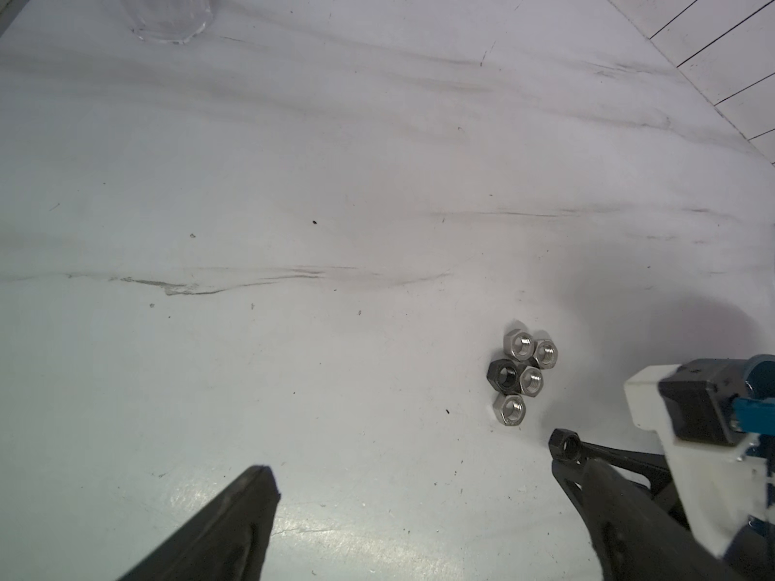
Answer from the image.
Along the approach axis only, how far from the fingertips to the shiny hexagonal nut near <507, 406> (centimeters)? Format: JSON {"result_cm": 14.4}
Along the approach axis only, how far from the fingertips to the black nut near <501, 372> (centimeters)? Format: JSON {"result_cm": 15.8}
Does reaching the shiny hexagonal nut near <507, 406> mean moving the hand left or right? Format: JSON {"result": "right"}
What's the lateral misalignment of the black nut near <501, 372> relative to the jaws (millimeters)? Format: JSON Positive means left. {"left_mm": -74}
